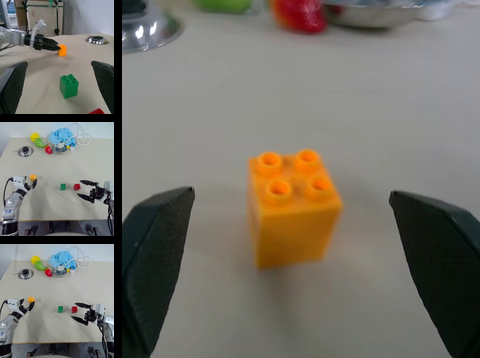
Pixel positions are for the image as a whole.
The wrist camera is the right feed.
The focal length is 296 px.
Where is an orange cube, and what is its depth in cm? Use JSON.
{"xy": [295, 206], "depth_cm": 11.3}
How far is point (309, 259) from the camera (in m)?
0.131
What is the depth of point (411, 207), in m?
0.088
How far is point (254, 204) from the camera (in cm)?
12.2
